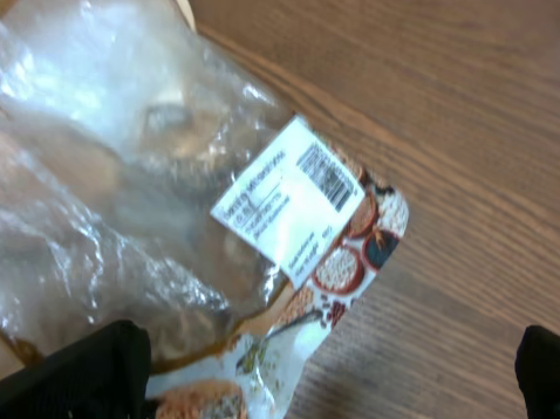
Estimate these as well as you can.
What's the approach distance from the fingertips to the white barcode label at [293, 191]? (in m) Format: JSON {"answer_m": 0.048}
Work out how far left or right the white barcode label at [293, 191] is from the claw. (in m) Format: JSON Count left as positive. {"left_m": 0.011}
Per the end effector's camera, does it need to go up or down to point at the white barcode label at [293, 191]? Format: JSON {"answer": "up"}
